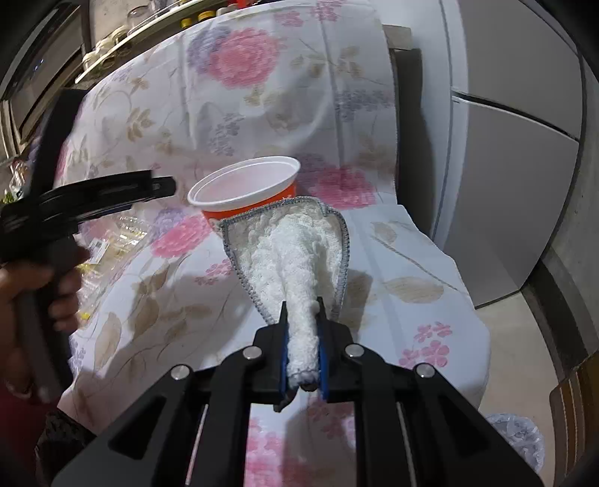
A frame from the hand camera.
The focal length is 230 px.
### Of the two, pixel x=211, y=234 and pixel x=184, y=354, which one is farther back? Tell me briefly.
Pixel x=211, y=234, by depth.

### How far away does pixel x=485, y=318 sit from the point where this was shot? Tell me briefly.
Pixel x=485, y=318 sits about 0.549 m away.

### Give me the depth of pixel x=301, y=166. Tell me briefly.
I'd estimate 0.325 m.

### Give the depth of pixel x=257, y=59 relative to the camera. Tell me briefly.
0.237 m.

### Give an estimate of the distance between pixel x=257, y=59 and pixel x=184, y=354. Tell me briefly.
Roughly 0.369 m.

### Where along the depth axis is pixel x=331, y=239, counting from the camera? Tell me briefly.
Estimated at 0.141 m.

